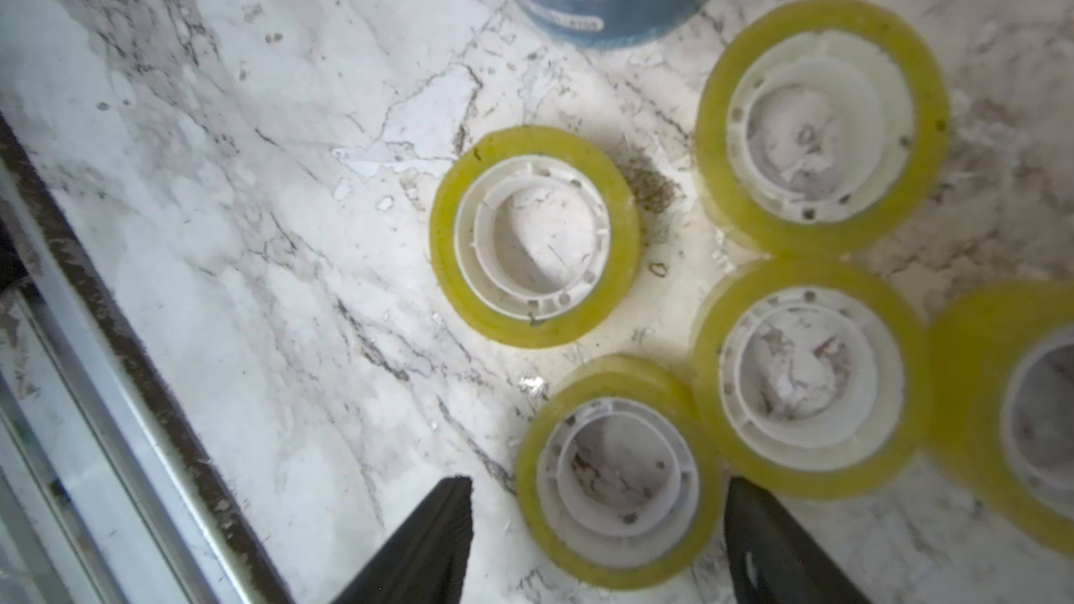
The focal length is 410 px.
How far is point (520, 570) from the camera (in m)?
0.113
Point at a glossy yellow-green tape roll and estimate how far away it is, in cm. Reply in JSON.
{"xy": [618, 471], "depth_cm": 10.7}
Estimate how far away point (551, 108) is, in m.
0.109
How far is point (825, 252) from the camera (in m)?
0.086
